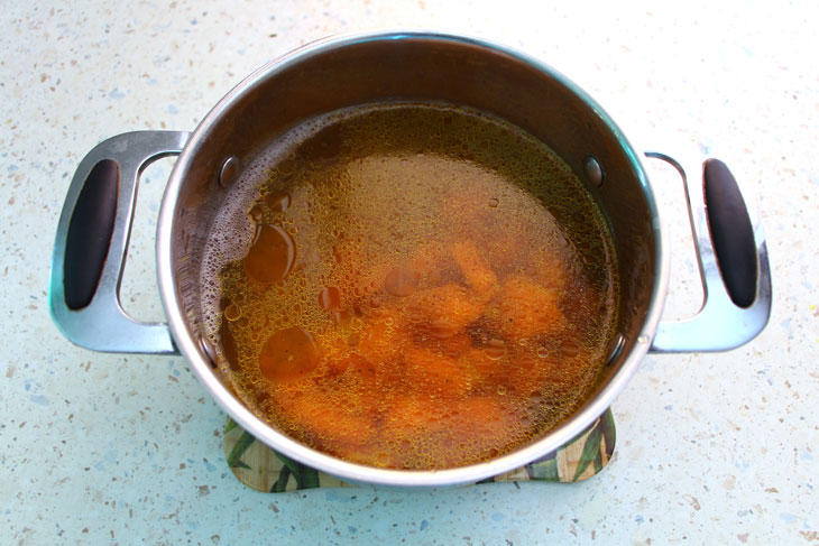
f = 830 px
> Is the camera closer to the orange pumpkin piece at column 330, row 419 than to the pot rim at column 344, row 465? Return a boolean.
False
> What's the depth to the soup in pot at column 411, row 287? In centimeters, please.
Somewhere near 41.7 cm.
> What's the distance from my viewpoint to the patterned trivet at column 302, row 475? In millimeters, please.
The camera is 417 mm from the patterned trivet at column 302, row 475.
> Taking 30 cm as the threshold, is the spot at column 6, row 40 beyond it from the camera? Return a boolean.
True
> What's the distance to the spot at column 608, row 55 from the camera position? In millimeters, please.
Depth: 512 mm.
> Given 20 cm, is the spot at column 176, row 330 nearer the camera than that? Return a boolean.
False
